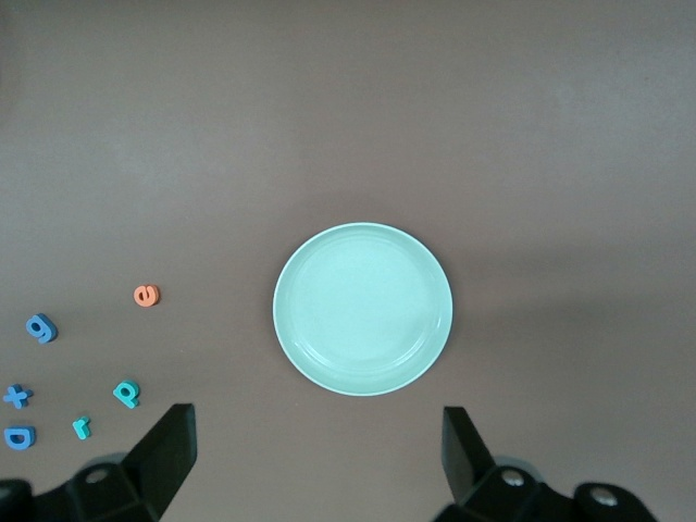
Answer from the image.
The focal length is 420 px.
- Find the distance between pixel <65, 140> and the green plate @ <361, 308>. Measure in centimetres. Tell me briefly.
- Looks like 38.4 cm.
- What's the depth to pixel <404, 488>, in centimetres? Tell me briefly.
- Around 52.8 cm.
- Range to the green plate @ <361, 308>, in centimetres? Tell me briefly.
- Looks like 48.8 cm.
- Tell me the distance between pixel <298, 162> and pixel <654, 100>. Measure in centimetres. Answer in a sentence.
- That's roughly 38.8 cm.
- Kindly provide the distance between pixel <404, 488> and pixel <225, 268>. Measure in centimetres. Tell me briefly.
- approx 35.3 cm
- How far is pixel <301, 261> to pixel <595, 390>, in centimetres? Tell me briefly.
- Close to 38.1 cm.
- depth of pixel <654, 100>
Measure in centimetres. Answer in a sentence.
- The camera is 44.6 cm from pixel <654, 100>.
- So how far away from us is pixel <301, 261> in this picture, in centimetres? Tell me briefly.
- Approximately 47.0 cm.
